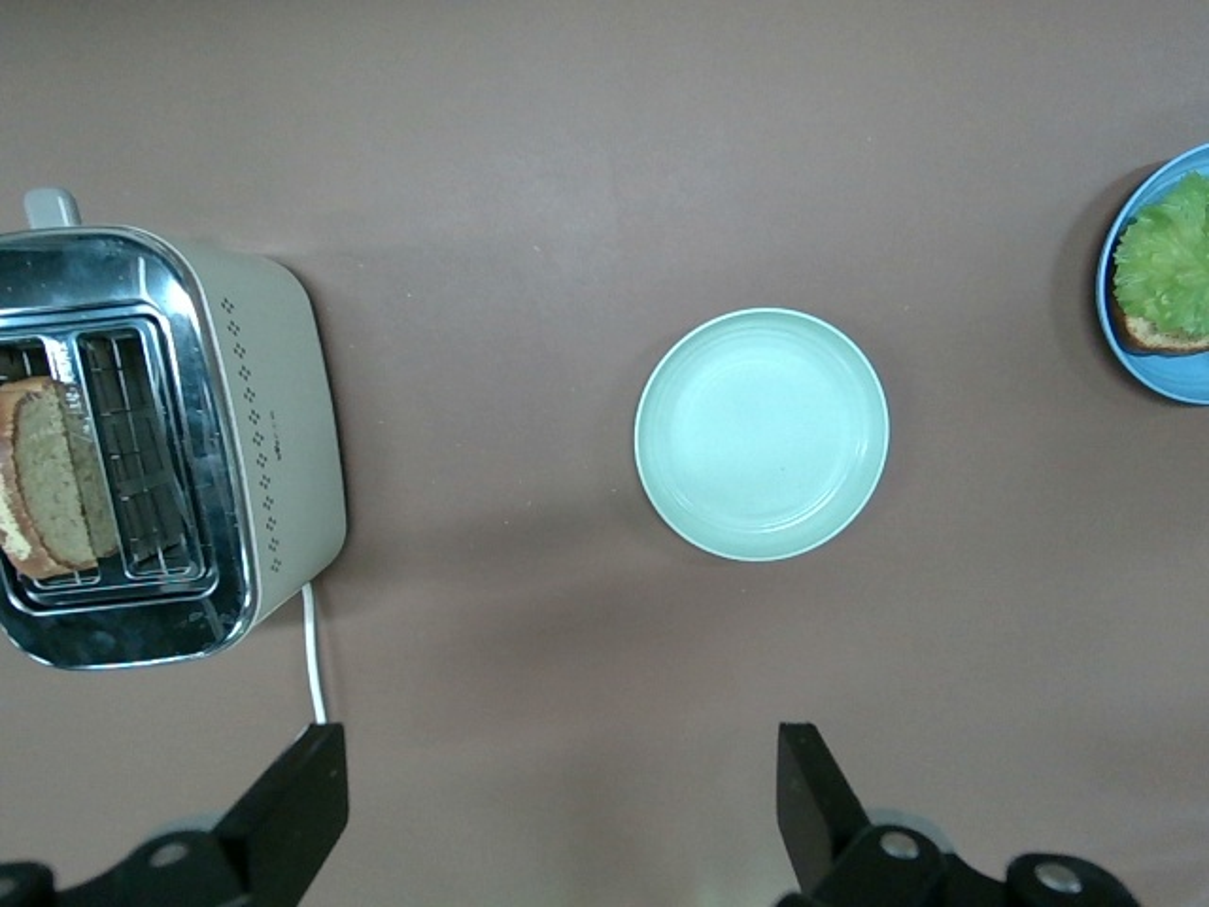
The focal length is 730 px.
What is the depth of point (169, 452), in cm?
40.2
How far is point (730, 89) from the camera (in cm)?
54.7
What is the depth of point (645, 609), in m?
0.616
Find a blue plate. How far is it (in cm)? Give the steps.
Position in the image: (762, 426)
Edges: (635, 434), (888, 434)
Span in the image = 888 − 635 = 253 px
Physical span ≈ 19.9 cm
Distance = focal length × physical span / span in the image = 730 × 19.9 / 253 = 57.4 cm
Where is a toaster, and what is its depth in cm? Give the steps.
Position in the image: (182, 344)
Edges: (172, 242), (172, 662)
Span in the image = 662 − 242 = 420 px
Physical span ≈ 23.9 cm
Distance = focal length × physical span / span in the image = 730 × 23.9 / 420 = 41.5 cm
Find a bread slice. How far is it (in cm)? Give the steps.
Position in the image: (57, 514)
Edges: (23, 381), (66, 573)
Span in the image = √((66 − 23)² + (573 − 381)²) = 197 px
Physical span ≈ 10.2 cm
Distance = focal length × physical span / span in the image = 730 × 10.2 / 197 = 37.8 cm
